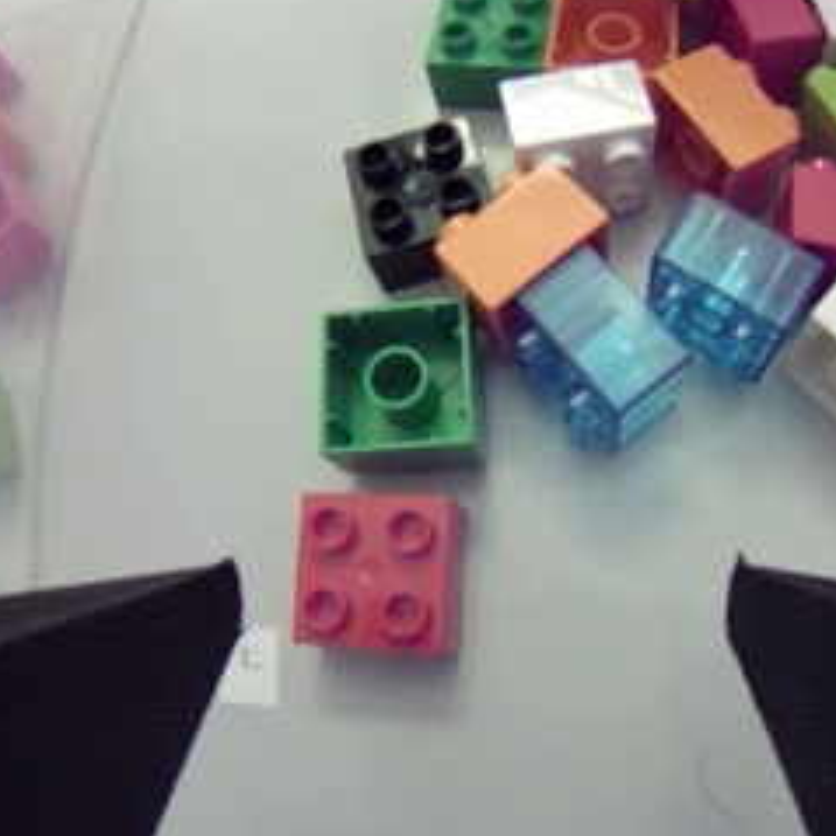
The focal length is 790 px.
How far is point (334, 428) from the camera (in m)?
0.16
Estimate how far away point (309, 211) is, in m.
0.20
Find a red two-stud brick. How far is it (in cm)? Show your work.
Position in the image: (379, 540)
Endpoints: (373, 650), (381, 496)
Apparent span = √((381 − 373)² + (650 − 496)²) = 154 px
True span ≈ 3.1 cm
Distance from the camera = focal length × true span ÷ apparent span = 790 × 3.1 ÷ 154 = 15.9 cm
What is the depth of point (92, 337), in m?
0.20
